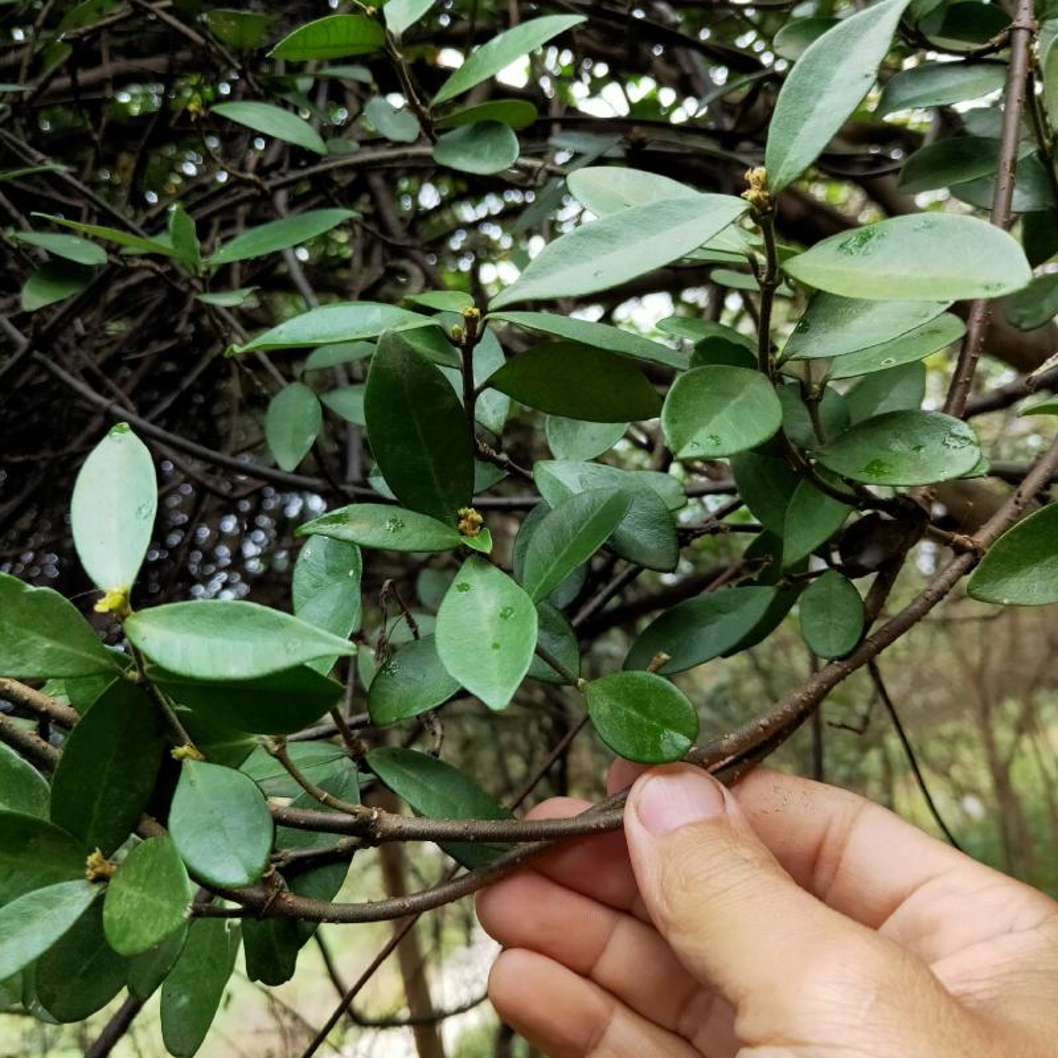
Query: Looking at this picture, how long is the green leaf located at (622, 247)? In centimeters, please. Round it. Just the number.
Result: 5
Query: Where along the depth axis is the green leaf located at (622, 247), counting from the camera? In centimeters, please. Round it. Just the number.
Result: 23
